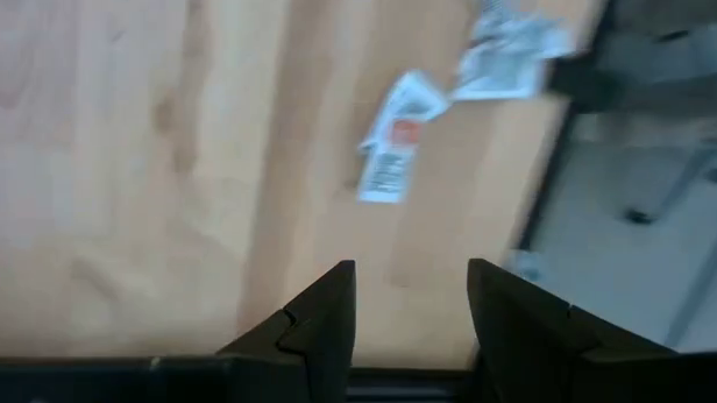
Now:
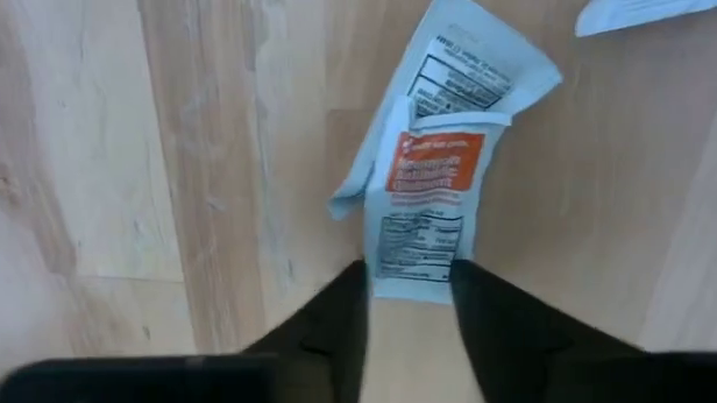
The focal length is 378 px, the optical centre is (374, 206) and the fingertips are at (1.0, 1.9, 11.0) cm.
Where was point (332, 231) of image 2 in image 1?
[349, 162]
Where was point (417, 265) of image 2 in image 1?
[384, 184]
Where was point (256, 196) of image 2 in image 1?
[309, 142]
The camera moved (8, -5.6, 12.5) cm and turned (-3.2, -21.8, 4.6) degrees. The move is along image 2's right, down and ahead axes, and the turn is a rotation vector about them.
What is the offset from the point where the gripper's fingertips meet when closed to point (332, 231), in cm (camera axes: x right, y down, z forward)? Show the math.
In image 1: (349, 162)
Lens distortion: small
Without the rotation = (349, 162) rotated by (3.2, 21.8, -4.6) degrees = (493, 134)
Disparity in x = 493 - 332 = 161 px
Pixels from centre = 493 - 374 = 119 px
Depth = (focal length * move right - pixels from centre * move ahead) / disparity = (378 * 8 - 119 * 12.5) / 161 = (3024 - 1487.5) / 161 = 1536.5 / 161 = 9.5 cm
Right of the camera = (x - centre x) * depth / focal length = (332 - 374) * 9.5 / 378 = -1.1 cm
Down from the camera = (y - centre y) * depth / focal length = (231 - 206) * 9.5 / 378 = 0.6 cm
Offset = (right, down, depth) - fingertips = (-1.1, 0.6, 9.5) - (1.0, 1.9, 11.0) = (-2.1, -1.3, -1.5) cm
Between the fingers? maybe
